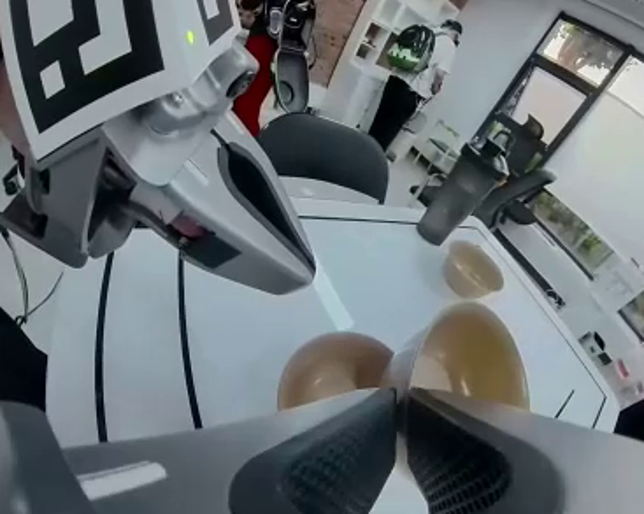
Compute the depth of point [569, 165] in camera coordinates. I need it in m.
1.903
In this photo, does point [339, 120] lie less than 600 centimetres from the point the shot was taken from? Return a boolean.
true
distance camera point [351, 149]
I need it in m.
0.816
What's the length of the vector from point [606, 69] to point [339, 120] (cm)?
296.8
